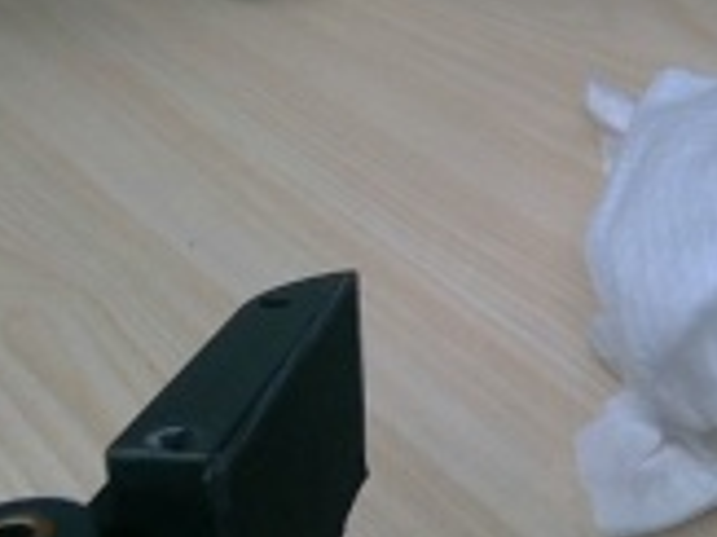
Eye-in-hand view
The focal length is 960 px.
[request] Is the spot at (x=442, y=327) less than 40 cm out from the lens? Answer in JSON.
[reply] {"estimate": true}
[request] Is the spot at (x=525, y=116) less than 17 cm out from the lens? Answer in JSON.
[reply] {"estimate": false}
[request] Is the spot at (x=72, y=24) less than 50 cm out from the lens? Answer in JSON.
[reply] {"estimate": true}
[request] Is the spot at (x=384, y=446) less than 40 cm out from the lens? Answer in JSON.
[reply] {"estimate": true}
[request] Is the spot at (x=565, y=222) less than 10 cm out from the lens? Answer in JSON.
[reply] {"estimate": false}
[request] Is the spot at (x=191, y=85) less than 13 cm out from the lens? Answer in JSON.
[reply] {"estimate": false}
